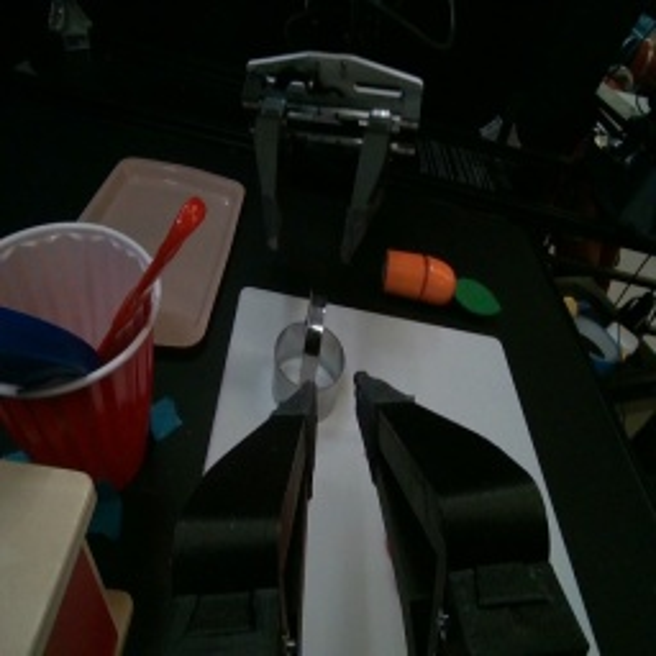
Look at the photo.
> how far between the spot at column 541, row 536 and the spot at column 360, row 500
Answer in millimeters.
Around 232 mm.
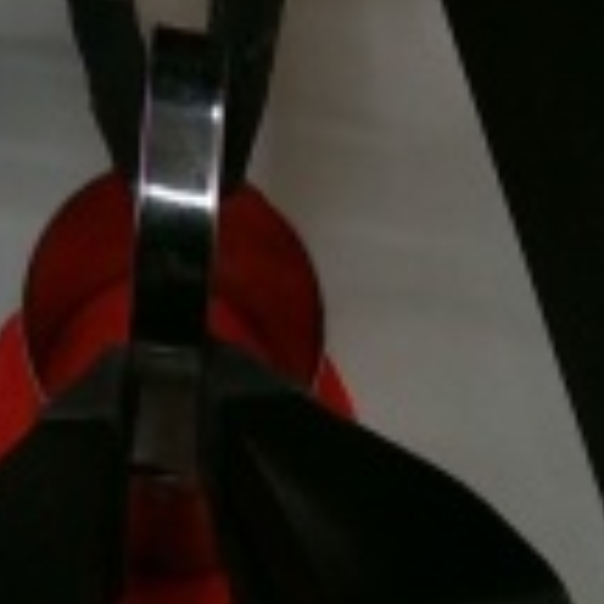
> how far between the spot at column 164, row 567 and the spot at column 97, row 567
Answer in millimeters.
Around 68 mm.
